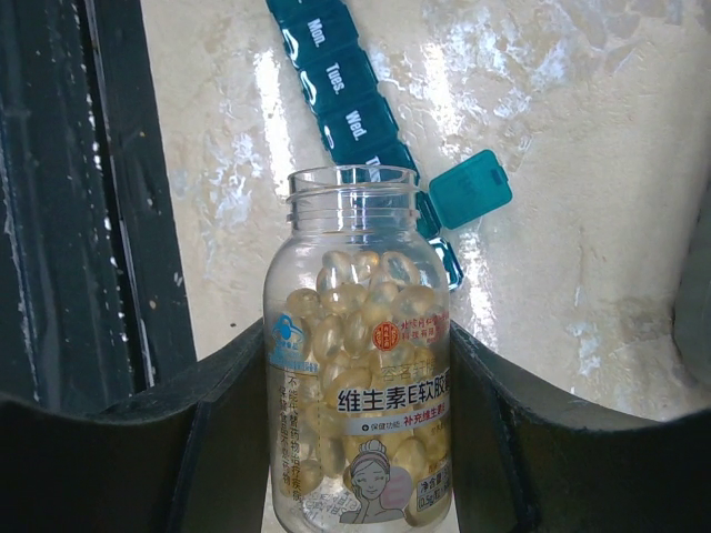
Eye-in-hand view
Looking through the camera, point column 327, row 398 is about 9.9 cm away.
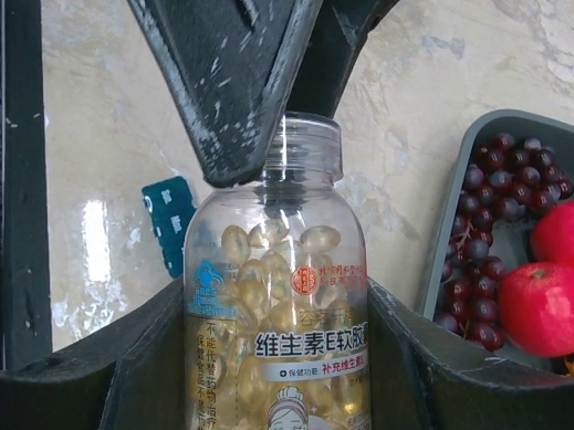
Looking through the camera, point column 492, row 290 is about 37.5 cm away.
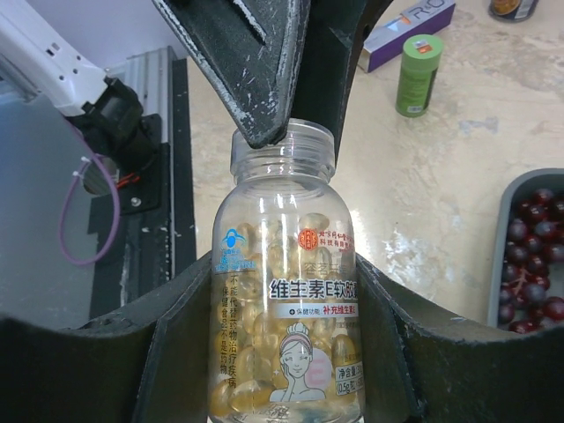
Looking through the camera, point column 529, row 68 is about 54.0 cm away.
